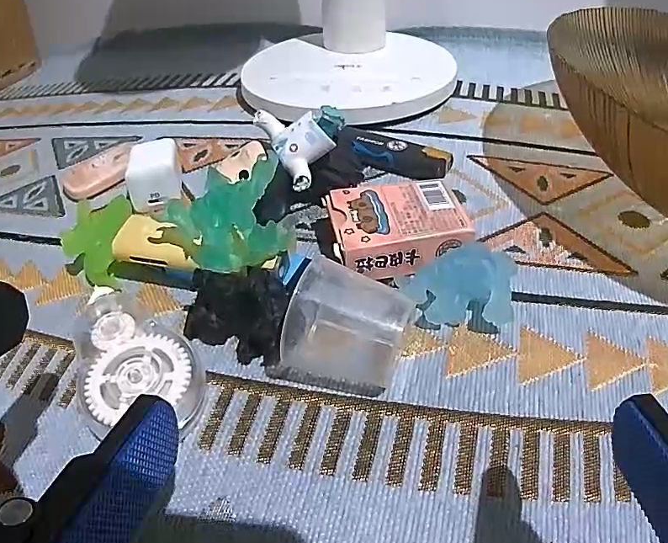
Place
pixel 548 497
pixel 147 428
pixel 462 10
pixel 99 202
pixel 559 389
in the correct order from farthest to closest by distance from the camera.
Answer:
pixel 462 10
pixel 99 202
pixel 559 389
pixel 548 497
pixel 147 428

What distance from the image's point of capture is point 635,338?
0.593 ft

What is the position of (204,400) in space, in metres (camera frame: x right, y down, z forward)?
(-0.047, 0.046, 0.177)

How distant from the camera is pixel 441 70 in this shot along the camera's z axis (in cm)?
33.5

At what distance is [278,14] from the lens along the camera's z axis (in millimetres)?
441

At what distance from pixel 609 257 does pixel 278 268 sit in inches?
5.88

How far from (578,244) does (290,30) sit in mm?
345

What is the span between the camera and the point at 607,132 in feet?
0.64

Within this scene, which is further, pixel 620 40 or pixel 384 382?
pixel 620 40

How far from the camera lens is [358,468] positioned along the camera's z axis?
155 mm

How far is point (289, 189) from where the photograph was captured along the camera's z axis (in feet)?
0.74

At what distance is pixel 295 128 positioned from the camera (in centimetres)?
22.5

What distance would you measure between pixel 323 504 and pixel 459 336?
82 millimetres

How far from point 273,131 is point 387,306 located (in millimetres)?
103

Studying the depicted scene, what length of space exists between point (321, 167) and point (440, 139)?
97 millimetres

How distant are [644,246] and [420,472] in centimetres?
15.9

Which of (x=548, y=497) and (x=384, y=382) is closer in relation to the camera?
(x=548, y=497)

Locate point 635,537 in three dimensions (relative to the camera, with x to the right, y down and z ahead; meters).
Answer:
(0.089, 0.083, 0.124)

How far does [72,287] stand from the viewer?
22.4 centimetres

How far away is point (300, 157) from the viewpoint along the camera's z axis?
0.737 feet

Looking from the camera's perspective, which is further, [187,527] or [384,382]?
[384,382]

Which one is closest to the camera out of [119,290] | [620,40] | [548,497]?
[548,497]

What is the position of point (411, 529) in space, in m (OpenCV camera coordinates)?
(0.021, 0.076, 0.138)
